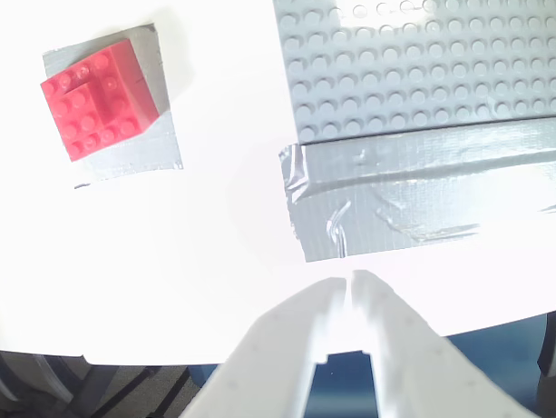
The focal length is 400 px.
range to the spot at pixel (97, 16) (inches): 5.8
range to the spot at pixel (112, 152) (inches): 6.8
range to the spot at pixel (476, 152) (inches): 6.5
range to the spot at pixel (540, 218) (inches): 7.1
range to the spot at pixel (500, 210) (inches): 7.1
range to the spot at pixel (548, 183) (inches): 6.9
